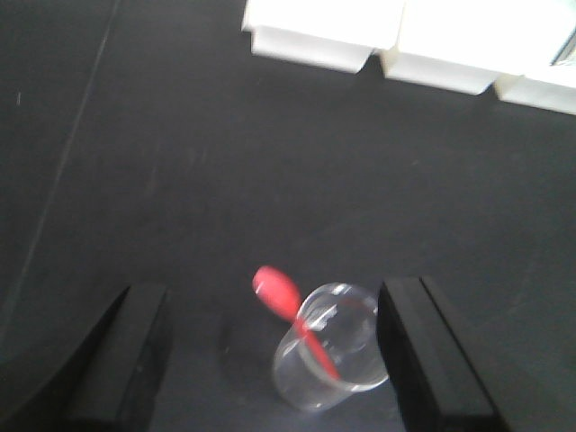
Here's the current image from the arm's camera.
(1) In this image, is point (21, 379) over 0.16 metres away from the camera?
Solution: No
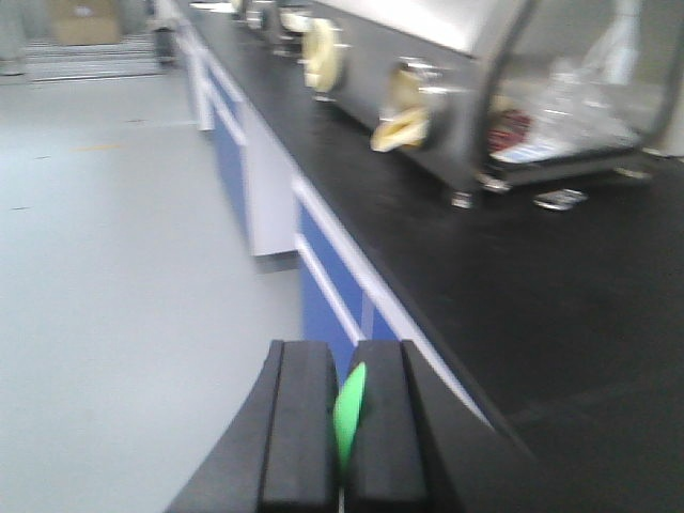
(2) In this image, is point (64, 344) over 0.72 metres away from the camera?
Solution: Yes
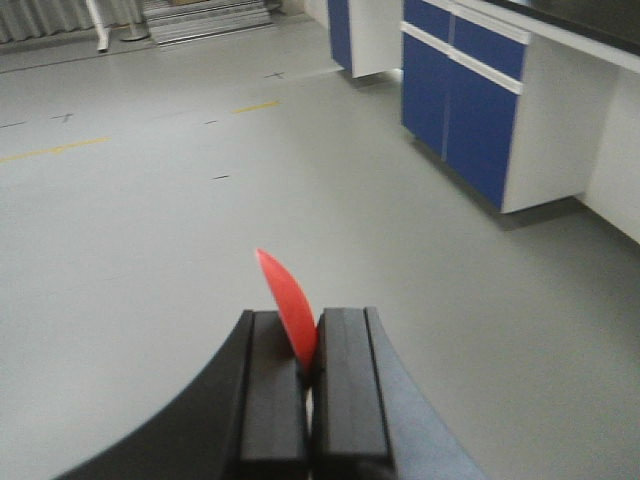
(3) In this image, is point (239, 206) over 4 metres away from the camera?
Solution: No
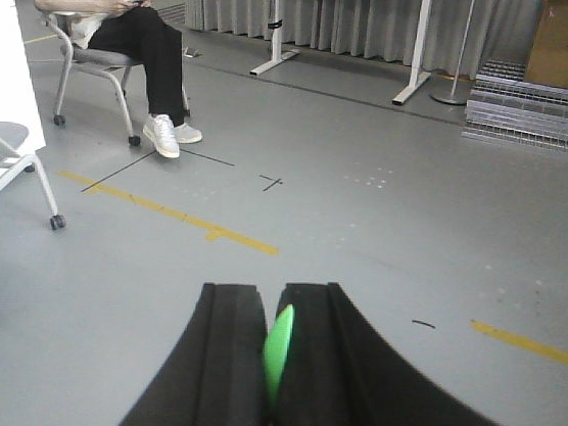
(4) In this image, is point (295, 30) over 6 metres away from the camera?
Solution: No
